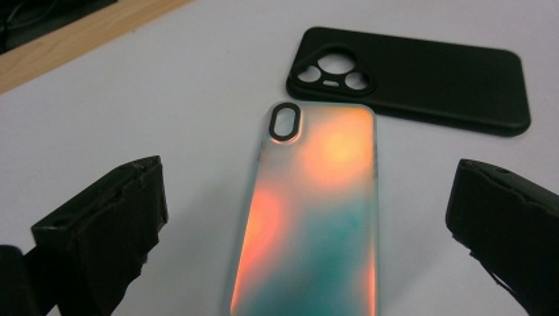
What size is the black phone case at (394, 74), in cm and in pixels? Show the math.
True size ≈ 16.0 cm
Opposite edges: (296, 58), (526, 96)
Size in the image = sqrt((526 - 296)^2 + (96 - 58)^2) = 233 px
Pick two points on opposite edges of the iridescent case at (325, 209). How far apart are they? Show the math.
True size ≈ 7.2 cm
Opposite edges: (249, 209), (376, 209)
Size in the image = 376 - 249 = 127 px
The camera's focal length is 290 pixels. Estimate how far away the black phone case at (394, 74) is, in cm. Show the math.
Depth = focal length * true size / size in the image = 290 * 16.0 / 233 = 19.9 cm
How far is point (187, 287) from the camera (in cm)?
15.4
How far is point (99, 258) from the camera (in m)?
0.061
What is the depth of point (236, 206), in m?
0.175
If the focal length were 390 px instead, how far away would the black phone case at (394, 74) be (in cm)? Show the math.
Depth = focal length * true size / size in the image = 390 * 16.0 / 233 = 26.8 cm
